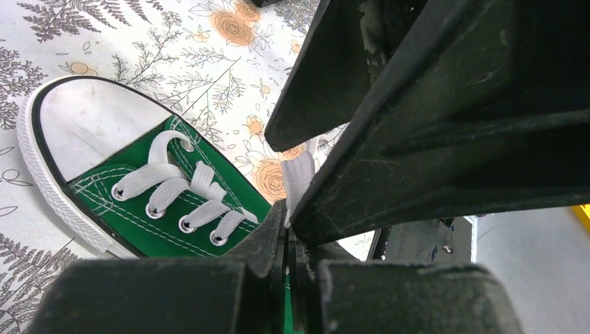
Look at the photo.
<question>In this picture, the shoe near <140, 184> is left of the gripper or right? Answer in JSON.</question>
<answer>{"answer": "left"}</answer>
